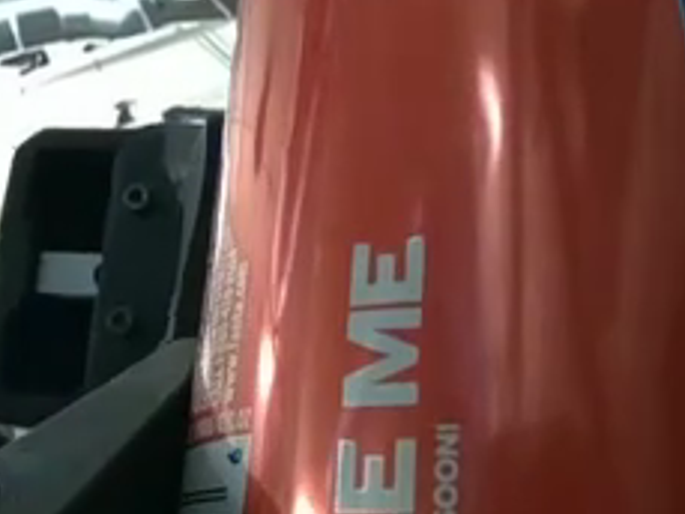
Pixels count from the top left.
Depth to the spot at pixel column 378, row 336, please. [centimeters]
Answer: 7.6
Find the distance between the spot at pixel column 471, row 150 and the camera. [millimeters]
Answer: 77
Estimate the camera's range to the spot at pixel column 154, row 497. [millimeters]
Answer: 88
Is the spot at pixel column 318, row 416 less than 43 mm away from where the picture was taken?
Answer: no
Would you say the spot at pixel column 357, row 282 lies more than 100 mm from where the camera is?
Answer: no
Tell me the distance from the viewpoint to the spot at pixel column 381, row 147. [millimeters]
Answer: 81
